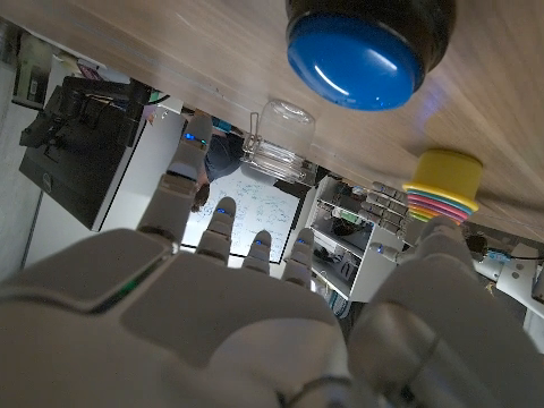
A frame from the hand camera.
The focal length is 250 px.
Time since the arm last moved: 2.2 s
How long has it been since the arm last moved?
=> It has been 2.2 seconds since the arm last moved.
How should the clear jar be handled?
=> Gently, with a light but steady grip.
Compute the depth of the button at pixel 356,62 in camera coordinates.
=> 0.119m.
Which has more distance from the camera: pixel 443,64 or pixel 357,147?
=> Pixel 357,147.
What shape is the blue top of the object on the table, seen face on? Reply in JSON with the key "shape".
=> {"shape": "round"}
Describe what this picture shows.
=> An upside-down view past a robot hand's fingers shows a wooden table holding a push button, a clear glass jar and a stack of colourful cups, with a person, a monitor and a whiteboard in the room behind.
